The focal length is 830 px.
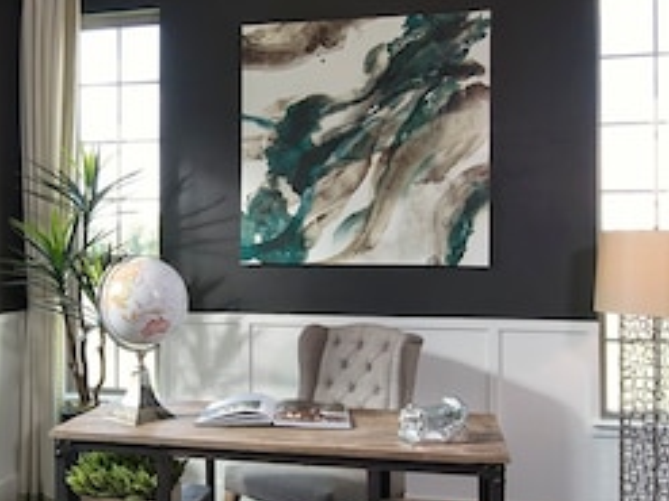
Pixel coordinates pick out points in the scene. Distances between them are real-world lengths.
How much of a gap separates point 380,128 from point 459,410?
77.5 inches

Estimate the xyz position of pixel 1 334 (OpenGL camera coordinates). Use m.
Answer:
(-1.80, -0.45, -4.26)

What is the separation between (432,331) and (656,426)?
1.07 metres

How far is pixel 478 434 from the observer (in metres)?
2.71

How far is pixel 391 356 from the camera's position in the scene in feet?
12.8

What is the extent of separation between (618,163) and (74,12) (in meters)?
2.94

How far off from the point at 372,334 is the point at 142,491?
63.5 inches

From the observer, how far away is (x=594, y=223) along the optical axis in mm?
4208

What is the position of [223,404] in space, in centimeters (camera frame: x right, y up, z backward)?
(-41, -55, -294)

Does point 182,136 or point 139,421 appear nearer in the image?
point 139,421

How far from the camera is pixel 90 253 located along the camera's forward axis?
440 centimetres

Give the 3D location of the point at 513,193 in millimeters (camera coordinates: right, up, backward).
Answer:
(861, 284, -4260)

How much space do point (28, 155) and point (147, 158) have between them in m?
0.67

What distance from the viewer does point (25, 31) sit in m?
4.43

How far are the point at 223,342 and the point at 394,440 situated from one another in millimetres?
1915

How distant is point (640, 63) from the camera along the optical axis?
168 inches

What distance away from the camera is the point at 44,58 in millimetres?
4409

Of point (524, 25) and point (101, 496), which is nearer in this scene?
point (101, 496)

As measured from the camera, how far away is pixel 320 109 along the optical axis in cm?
434

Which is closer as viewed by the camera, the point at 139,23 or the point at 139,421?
the point at 139,421

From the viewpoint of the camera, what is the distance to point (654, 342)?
3.87m
